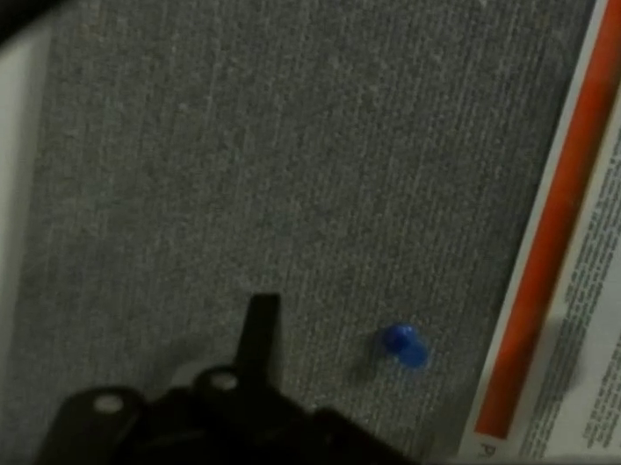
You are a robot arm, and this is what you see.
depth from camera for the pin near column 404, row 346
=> Somewhere near 0.170 m.
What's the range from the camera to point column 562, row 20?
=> Roughly 0.161 m.
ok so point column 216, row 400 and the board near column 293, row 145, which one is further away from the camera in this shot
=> The board near column 293, row 145, I'd say.
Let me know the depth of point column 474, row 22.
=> Its depth is about 0.165 m.
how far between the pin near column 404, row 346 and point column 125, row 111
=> The distance is about 0.101 m.
